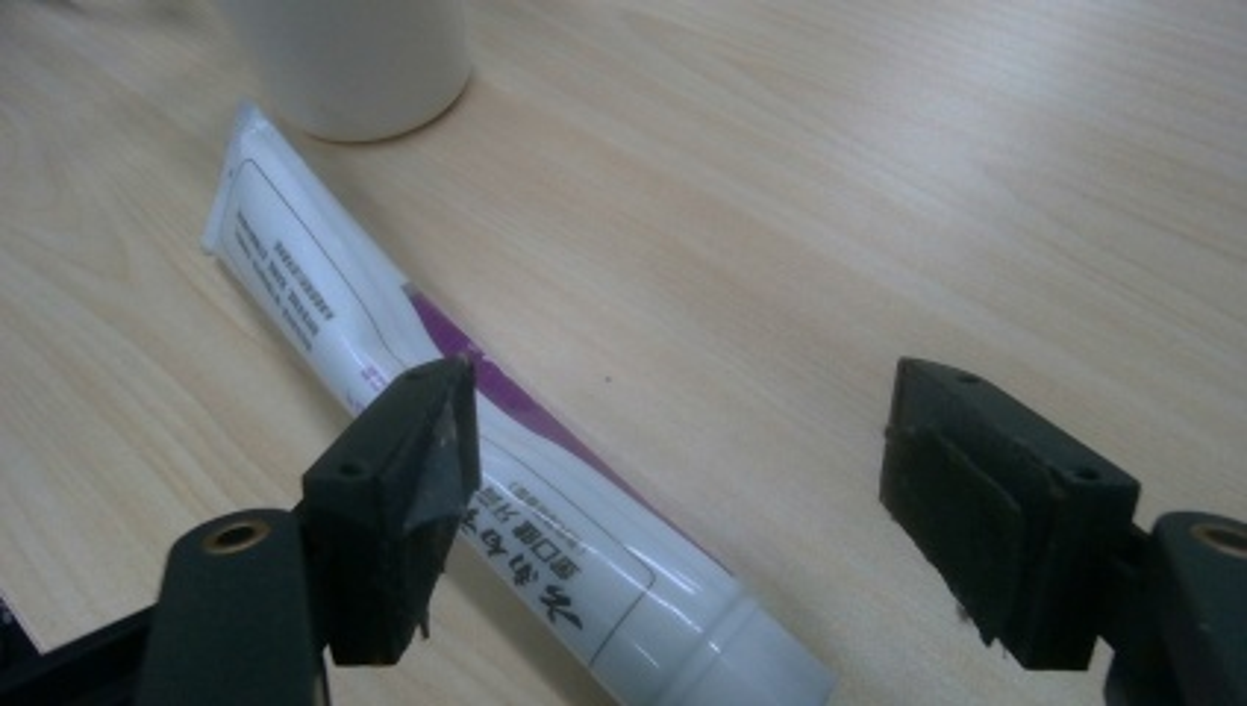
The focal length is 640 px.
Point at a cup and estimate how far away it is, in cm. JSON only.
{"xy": [360, 66], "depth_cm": 18.4}
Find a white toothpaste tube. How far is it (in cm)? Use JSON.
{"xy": [677, 639], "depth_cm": 10.2}
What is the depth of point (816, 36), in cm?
24.0
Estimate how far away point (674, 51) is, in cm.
23.8
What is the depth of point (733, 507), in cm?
14.5
